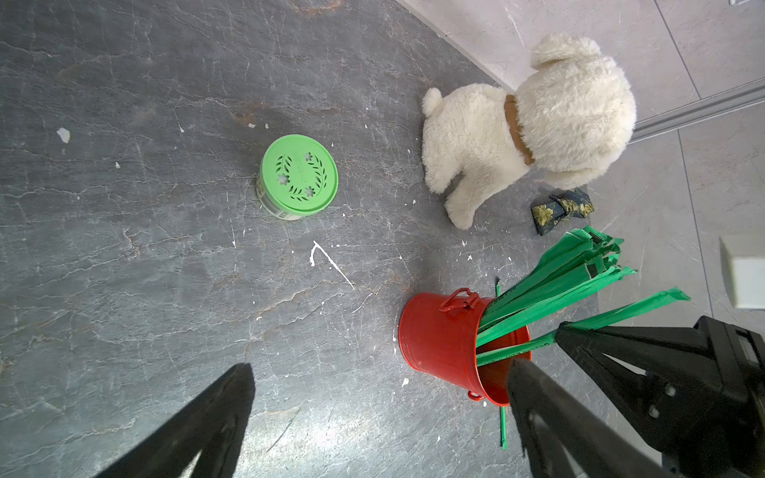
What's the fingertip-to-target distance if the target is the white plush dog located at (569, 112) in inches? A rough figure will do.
around 12 in
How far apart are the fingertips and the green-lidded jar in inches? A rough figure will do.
around 7 in
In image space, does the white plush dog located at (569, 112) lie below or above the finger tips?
above
